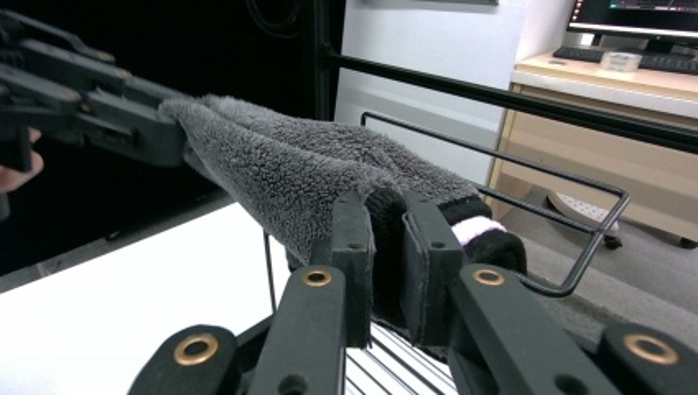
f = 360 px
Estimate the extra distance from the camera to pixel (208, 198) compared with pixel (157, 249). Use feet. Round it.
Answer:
Approx. 4ft.
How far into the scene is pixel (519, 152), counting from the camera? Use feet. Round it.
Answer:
Approx. 4ft.
